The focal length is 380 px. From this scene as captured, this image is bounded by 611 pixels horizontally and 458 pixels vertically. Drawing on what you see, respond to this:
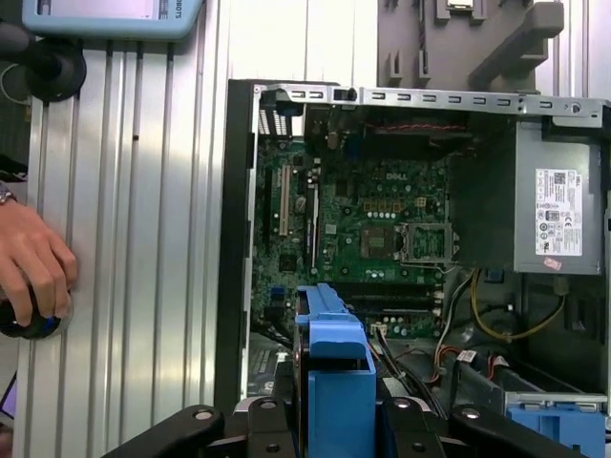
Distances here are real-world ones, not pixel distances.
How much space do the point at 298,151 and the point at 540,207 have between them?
273 millimetres

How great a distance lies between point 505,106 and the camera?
0.326 m

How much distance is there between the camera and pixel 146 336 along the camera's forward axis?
0.483 metres

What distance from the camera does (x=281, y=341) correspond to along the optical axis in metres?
0.415

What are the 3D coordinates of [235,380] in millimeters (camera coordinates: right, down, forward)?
(-57, 120, 311)

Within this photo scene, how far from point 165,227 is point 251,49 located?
26.2cm

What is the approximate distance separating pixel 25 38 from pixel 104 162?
0.156m

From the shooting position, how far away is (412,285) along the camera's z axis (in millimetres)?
469

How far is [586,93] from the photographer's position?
1.655 feet

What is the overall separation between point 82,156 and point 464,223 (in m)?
0.488

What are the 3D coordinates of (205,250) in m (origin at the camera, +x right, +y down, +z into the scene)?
(-0.127, 0.020, 0.490)

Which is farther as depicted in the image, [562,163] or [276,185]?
[276,185]

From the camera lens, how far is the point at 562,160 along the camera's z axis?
33.9 cm

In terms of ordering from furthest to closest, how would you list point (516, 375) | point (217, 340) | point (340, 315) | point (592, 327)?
1. point (516, 375)
2. point (592, 327)
3. point (217, 340)
4. point (340, 315)

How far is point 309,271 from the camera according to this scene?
47.1cm

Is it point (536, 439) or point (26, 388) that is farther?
point (26, 388)

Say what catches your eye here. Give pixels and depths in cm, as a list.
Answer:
- motherboard (363, 219): 47.6 cm

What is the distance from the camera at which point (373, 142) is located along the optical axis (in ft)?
1.198
